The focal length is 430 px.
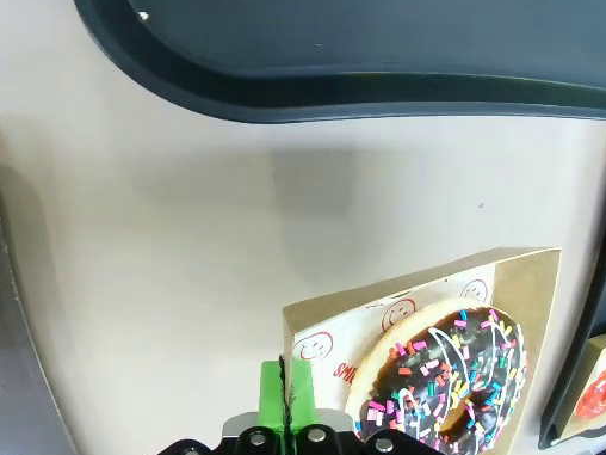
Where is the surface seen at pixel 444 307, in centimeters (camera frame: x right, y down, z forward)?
(5.7, 3.2, 16.5)

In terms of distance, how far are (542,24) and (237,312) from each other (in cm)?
31.5

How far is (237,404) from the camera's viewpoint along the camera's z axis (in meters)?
0.33

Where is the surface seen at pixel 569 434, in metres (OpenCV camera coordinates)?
(0.333, 0.250, 0.421)

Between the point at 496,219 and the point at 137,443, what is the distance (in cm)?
35.9

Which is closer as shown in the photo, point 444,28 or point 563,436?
point 444,28

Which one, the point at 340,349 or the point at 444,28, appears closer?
the point at 340,349

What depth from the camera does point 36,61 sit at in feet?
0.71

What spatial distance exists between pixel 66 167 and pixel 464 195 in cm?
28.2

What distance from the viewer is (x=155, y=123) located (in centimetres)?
24.9

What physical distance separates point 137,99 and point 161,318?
15.0 centimetres

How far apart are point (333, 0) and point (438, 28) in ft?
0.24

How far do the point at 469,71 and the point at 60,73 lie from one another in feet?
0.87

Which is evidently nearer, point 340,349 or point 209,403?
point 340,349

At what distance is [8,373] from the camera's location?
0.881ft

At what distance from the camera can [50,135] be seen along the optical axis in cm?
23.4

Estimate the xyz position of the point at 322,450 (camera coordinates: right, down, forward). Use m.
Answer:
(0.005, 0.050, 0.088)

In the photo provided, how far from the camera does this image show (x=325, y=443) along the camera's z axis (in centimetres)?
9.1

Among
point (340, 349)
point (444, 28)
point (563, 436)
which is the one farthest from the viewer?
point (563, 436)

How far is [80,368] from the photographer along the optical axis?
289 mm

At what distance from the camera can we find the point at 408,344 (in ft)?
0.52

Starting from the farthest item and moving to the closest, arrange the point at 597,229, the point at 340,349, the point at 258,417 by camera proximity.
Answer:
the point at 597,229, the point at 340,349, the point at 258,417

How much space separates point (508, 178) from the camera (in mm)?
320
